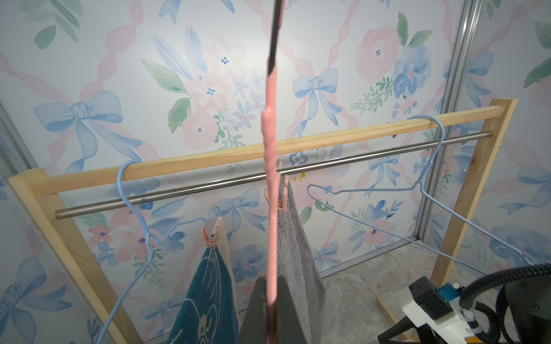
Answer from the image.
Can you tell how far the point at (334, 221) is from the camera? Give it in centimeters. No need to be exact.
The distance from the camera to the point at (334, 221) is 74 centimeters.
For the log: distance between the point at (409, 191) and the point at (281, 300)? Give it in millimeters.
The vector from the point at (409, 191) to the point at (281, 300) has a length of 952 millimeters.
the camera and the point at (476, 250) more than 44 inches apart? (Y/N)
N
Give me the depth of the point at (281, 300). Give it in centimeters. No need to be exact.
Measured from the camera, the point at (281, 300) is 8 centimeters away.
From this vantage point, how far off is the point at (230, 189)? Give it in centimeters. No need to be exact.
The distance between the lens and the point at (230, 189) is 56 centimeters.
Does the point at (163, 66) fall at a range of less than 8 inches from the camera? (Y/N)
N
